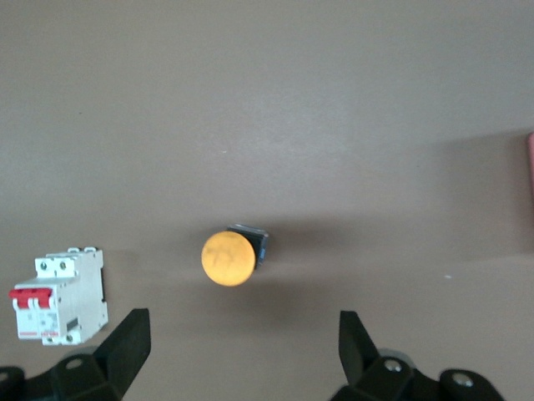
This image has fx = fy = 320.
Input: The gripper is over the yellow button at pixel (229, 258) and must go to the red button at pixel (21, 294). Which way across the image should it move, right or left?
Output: Left.
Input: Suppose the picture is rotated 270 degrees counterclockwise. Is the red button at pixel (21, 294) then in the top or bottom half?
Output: Top.
